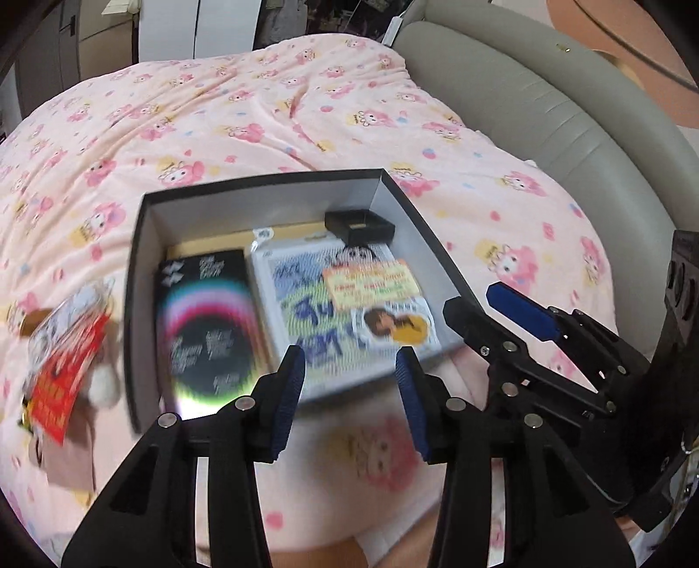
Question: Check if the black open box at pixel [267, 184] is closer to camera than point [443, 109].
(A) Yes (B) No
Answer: A

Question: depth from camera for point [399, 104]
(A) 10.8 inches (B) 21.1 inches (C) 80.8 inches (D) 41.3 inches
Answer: B

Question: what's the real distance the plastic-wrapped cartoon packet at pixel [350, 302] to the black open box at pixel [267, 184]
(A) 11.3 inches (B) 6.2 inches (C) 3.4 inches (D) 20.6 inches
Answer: B

